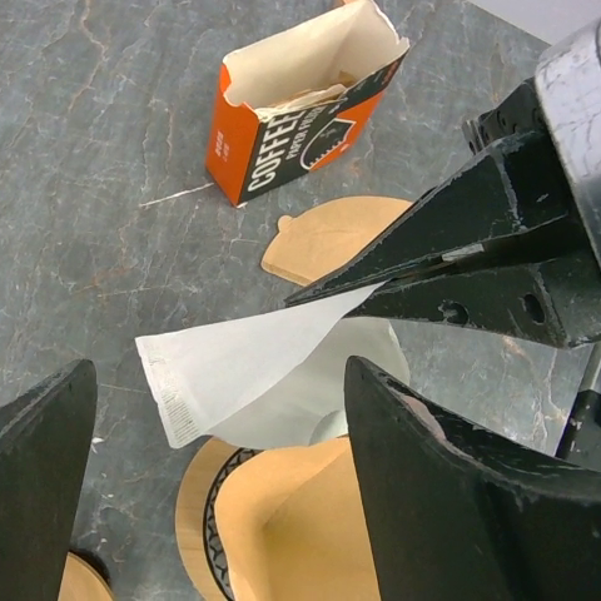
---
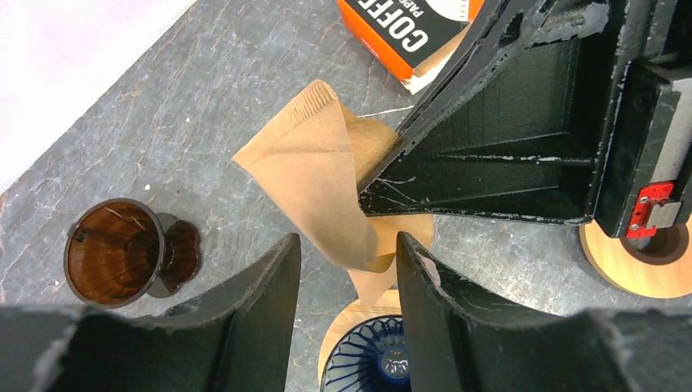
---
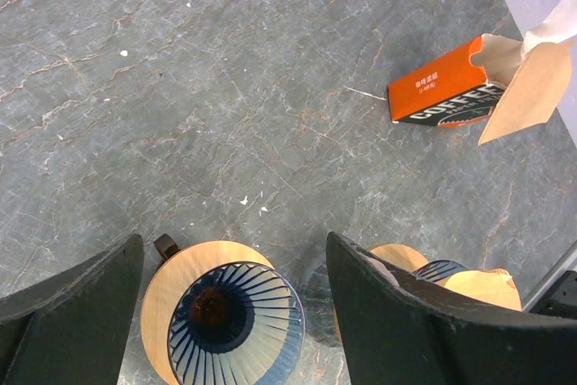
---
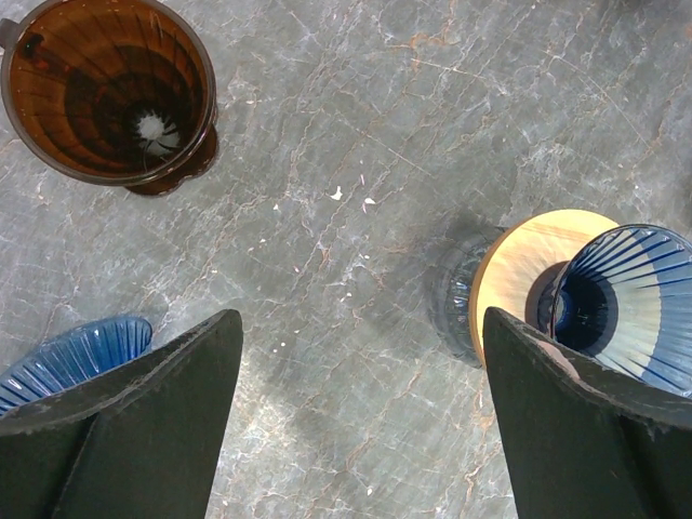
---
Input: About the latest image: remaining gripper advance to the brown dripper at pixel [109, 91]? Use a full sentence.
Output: The brown dripper at pixel [109, 91] lies ahead of the gripper tips, along the gripper axis, by 7.5 in.
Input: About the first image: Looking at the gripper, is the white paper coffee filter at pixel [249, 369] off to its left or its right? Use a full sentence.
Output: The white paper coffee filter at pixel [249, 369] lies to the gripper's right.
